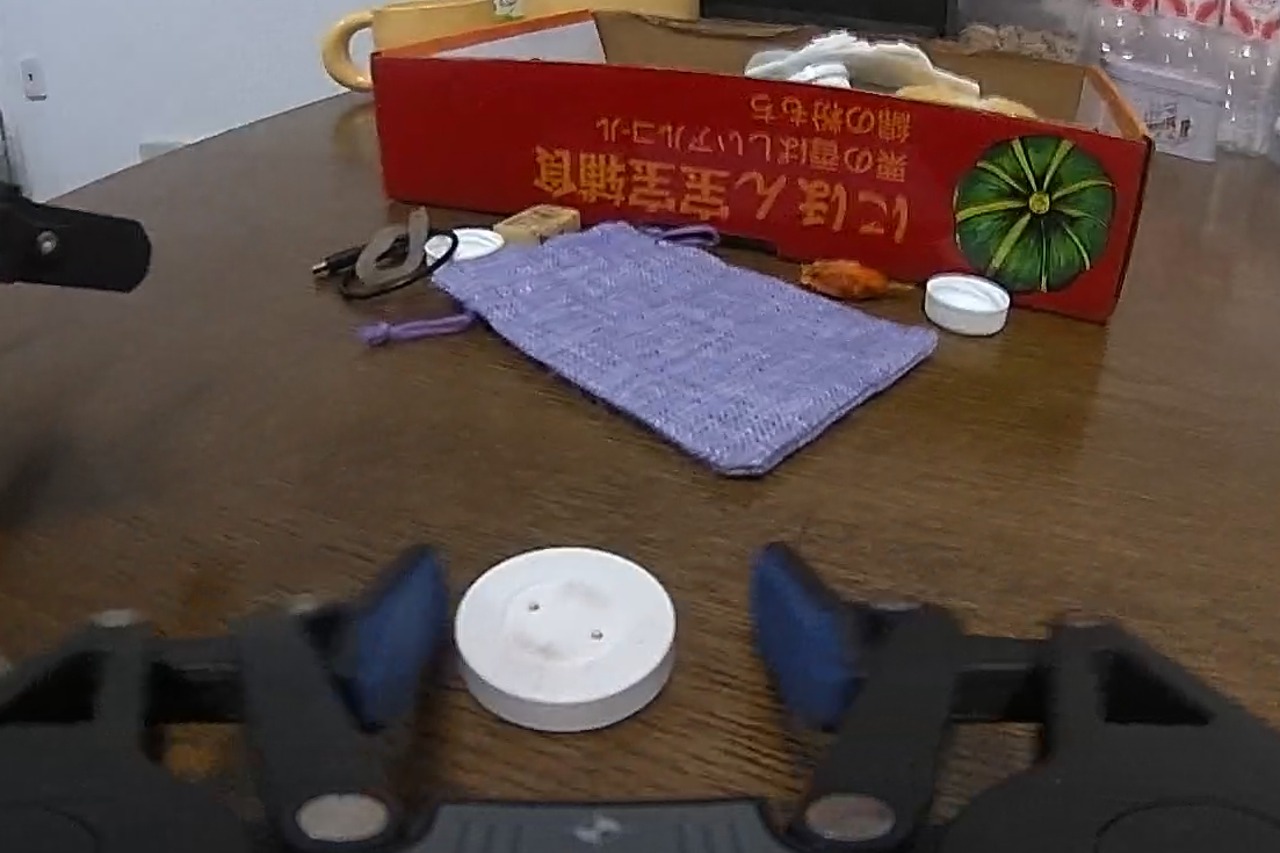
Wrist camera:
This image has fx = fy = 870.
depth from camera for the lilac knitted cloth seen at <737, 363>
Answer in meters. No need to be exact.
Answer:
0.25 meters.
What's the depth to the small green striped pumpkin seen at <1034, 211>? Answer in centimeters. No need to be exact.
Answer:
27 centimeters.
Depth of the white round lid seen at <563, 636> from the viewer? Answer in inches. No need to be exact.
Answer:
6 inches.
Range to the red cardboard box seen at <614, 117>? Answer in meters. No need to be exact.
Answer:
0.33 meters.
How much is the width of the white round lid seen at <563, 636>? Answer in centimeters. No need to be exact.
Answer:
4 centimeters.
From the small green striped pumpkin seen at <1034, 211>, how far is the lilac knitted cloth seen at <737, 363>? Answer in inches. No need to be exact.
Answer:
5 inches.
